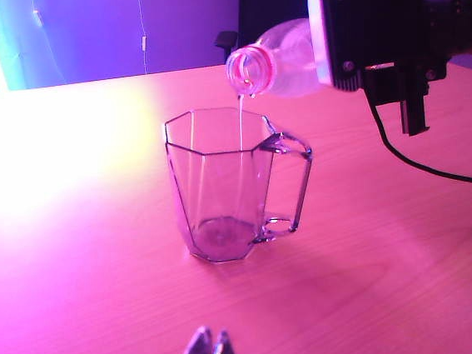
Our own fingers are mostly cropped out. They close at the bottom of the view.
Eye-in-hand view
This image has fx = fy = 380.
**By how much should the gripper move forward to bring its tips level with the mug located at <227, 192>? [millimeters]**
About 167 mm

